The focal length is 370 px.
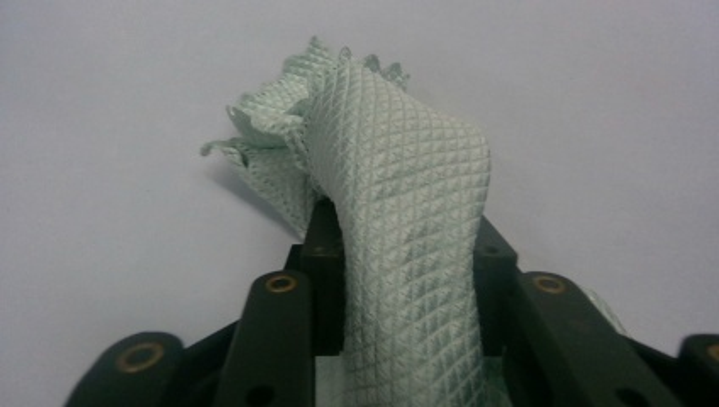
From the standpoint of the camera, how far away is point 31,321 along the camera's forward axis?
0.106 meters

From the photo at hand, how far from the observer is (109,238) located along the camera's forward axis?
11.8 cm

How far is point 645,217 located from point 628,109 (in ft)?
0.145

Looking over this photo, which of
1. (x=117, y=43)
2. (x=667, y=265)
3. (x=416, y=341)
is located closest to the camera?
(x=416, y=341)

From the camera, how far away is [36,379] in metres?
0.101

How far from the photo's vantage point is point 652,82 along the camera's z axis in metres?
0.145

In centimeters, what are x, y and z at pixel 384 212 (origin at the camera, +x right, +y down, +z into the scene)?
(0.5, 0.2, 7.3)

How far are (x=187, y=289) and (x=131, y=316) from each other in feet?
0.056

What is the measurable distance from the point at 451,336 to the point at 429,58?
116 millimetres

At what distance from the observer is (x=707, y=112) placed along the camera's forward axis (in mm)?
140

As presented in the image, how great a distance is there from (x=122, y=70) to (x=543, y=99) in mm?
164

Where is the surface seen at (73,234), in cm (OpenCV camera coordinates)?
(-9.2, 1.0, 11.8)

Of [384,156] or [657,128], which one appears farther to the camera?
[657,128]

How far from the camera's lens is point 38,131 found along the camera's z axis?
0.132 metres

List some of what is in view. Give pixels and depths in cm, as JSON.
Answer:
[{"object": "cloth", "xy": [399, 211], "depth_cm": 7.3}]

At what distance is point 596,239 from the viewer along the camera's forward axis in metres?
0.124

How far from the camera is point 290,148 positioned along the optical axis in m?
0.103

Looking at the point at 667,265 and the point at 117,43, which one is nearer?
the point at 667,265
